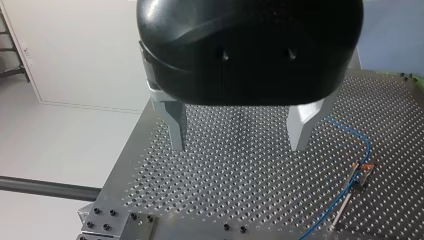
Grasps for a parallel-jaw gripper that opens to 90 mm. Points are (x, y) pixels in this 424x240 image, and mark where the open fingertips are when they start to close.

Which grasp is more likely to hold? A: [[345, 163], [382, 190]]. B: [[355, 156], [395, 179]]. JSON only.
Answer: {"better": "A", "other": "misses"}

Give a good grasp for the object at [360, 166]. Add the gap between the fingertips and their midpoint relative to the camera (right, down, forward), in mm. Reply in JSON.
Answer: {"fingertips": [[350, 168], [375, 185]], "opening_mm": 43, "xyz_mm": [233, 75, 484]}

